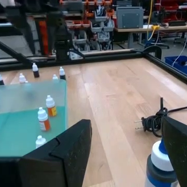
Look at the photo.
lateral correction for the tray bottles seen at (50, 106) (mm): left 147
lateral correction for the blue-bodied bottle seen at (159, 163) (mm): right 35
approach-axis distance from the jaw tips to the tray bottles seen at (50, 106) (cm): 24.6
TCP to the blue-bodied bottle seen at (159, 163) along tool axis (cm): 3.0
